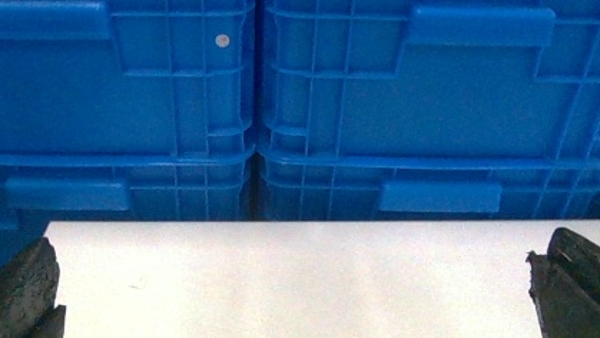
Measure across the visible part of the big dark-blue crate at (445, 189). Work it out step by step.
True size ~ 29.6 cm
Edge pixels: (261, 185), (595, 193)
Size in the image = sqrt((595 - 261)**2 + (193 - 185)**2) = 334 px
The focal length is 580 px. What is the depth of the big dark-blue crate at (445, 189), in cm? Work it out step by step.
Depth = focal length * true size / size in the image = 580 * 29.6 / 334 = 51.4 cm
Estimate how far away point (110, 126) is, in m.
0.466
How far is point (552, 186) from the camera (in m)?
0.504
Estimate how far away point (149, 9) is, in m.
0.413
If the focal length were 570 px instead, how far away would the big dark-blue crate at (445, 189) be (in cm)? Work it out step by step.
Depth = focal length * true size / size in the image = 570 * 29.6 / 334 = 50.5 cm
